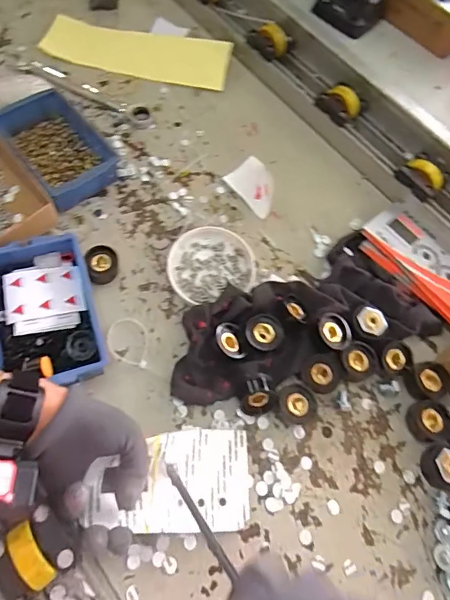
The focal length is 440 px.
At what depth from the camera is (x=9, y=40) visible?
587mm

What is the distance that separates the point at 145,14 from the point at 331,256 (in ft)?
1.641

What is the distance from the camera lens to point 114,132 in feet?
1.859

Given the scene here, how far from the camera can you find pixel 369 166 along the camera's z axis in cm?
57.0

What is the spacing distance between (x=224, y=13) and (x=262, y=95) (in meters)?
0.163

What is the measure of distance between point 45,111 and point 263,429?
1.486 feet

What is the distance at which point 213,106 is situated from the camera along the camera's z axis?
59.5 centimetres

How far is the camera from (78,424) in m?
0.363

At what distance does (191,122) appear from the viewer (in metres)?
0.585

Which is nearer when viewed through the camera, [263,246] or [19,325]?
[19,325]

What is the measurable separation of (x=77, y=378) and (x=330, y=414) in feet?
0.838

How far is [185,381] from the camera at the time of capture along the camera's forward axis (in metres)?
0.460

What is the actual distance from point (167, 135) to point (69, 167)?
140mm

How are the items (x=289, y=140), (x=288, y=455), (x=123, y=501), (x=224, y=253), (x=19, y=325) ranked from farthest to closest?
1. (x=289, y=140)
2. (x=224, y=253)
3. (x=288, y=455)
4. (x=19, y=325)
5. (x=123, y=501)

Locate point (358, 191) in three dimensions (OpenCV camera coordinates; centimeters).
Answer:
(17.7, -14.6, 57.8)

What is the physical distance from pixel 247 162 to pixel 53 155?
0.811 ft

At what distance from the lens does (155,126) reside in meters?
0.574

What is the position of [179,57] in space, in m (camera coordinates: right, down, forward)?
(-0.071, -0.379, 0.635)

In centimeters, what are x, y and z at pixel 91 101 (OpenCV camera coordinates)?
(-18.5, -27.5, 57.0)

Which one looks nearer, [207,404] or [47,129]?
[207,404]

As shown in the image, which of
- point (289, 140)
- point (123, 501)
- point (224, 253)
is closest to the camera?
point (123, 501)

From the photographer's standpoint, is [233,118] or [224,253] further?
[233,118]

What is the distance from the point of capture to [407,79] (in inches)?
22.06
